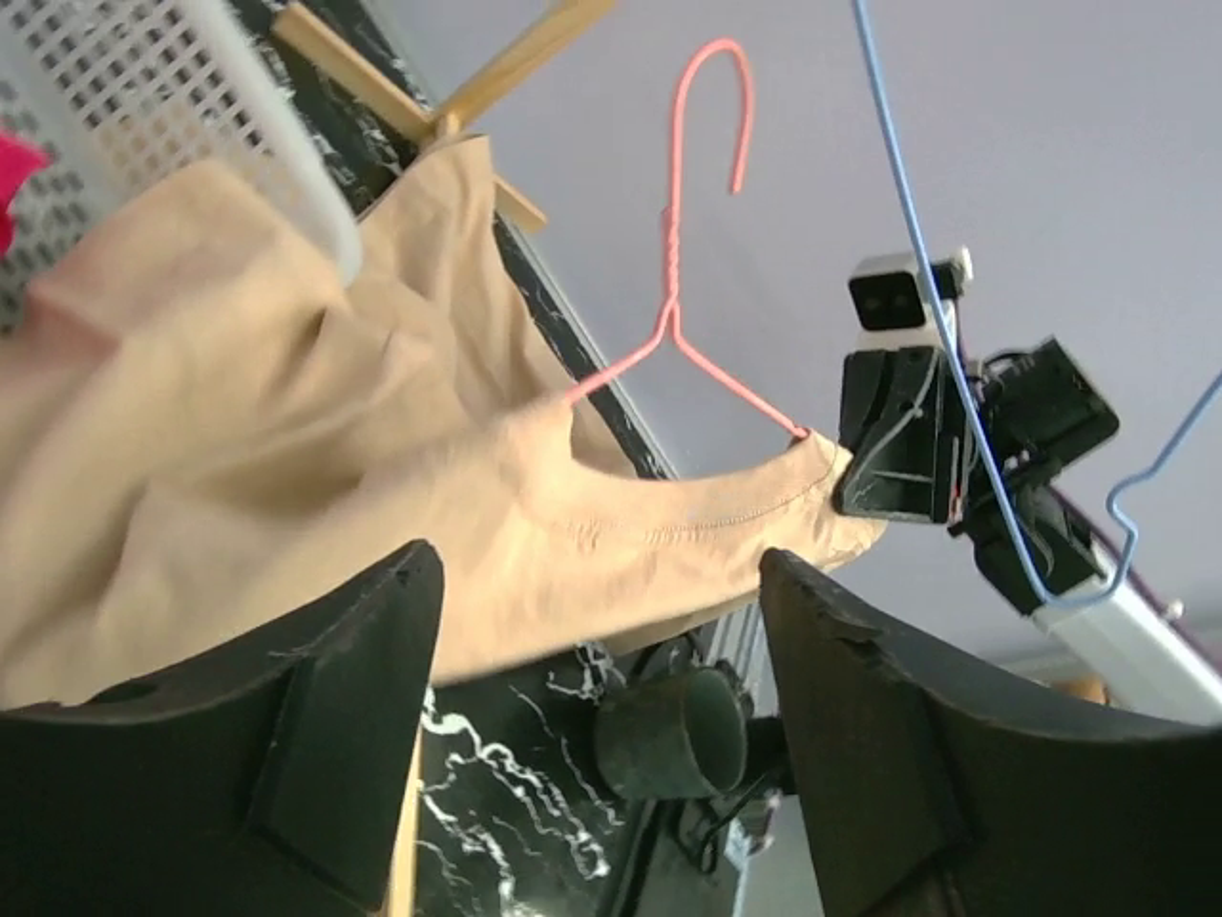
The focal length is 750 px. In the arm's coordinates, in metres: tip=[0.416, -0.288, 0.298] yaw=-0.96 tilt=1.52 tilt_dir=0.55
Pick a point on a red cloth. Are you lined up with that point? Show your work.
Red cloth: at (35, 161)
Spot straight below the gripper: (59, 770)
Error right in the picture ≈ -0.118 m
Error up in the picture ≈ 0.210 m
Picture right, in the arm's axes = (cos(yaw), sin(yaw)) = (cos(-0.96), sin(-0.96)) = (0.574, -0.819)
Picture up, in the arm's axes = (-sin(yaw), cos(yaw)) = (0.819, 0.574)
Move = error right · picture right + error up · picture up = -0.118 · (0.574, -0.819) + 0.210 · (0.819, 0.574) = (0.104, 0.217) m
Target = tip + move = (0.416, -0.288) + (0.104, 0.217) = (0.520, -0.071) m
Length of the move = √(0.104² + 0.217²) = 0.241 m
Lined up (within 0.02 m)? 0.241 ≥ 0.02, so no
